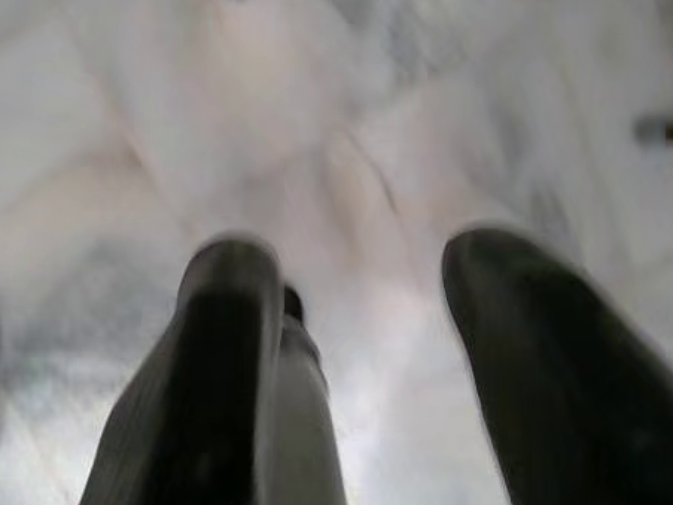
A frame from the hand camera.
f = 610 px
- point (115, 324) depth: 60.8 cm
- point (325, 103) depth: 62.2 cm
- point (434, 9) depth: 63.0 cm
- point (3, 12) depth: 60.3 cm
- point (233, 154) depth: 61.7 cm
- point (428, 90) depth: 62.8 cm
